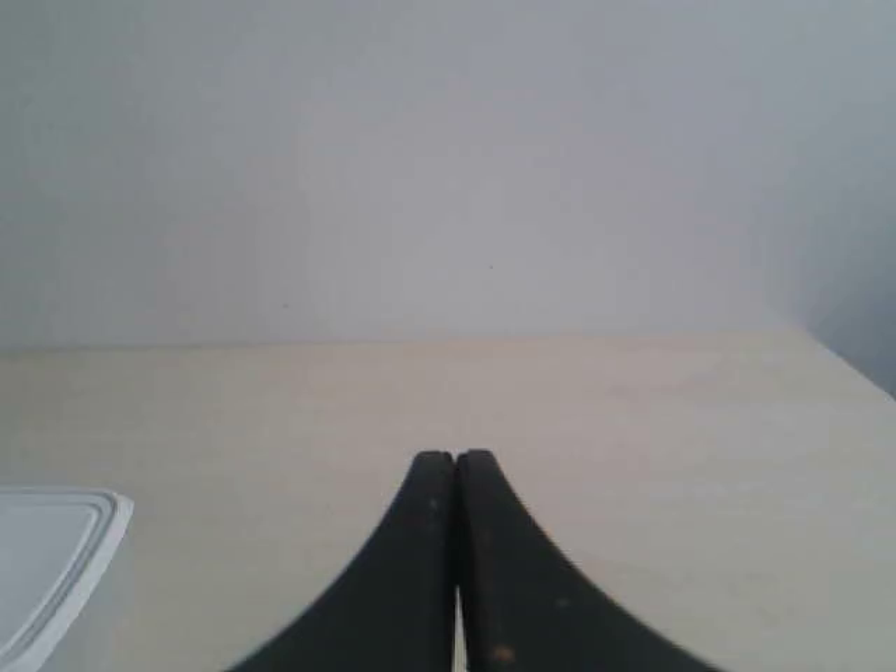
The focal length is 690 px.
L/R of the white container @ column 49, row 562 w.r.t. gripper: left
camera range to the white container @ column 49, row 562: 40 centimetres
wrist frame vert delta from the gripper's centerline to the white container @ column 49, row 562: 20 centimetres down
